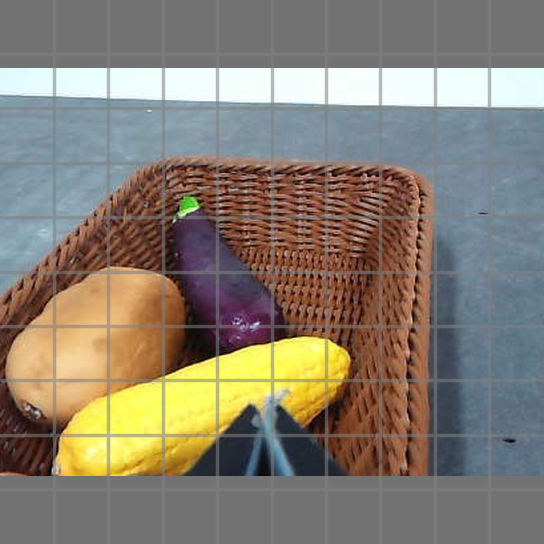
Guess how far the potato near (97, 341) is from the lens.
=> ~243 millimeters
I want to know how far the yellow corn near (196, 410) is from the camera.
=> ~227 millimeters
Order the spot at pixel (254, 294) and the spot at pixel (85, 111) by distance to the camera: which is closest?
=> The spot at pixel (254, 294)
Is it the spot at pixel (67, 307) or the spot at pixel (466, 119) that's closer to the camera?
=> The spot at pixel (67, 307)
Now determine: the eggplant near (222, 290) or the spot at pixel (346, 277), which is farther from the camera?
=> The spot at pixel (346, 277)
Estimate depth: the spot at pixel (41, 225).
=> ~475 millimeters
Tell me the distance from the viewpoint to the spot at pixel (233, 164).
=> ~406 millimeters
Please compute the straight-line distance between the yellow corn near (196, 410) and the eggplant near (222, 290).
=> ~80 millimeters
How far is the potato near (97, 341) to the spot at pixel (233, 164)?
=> ~197 millimeters
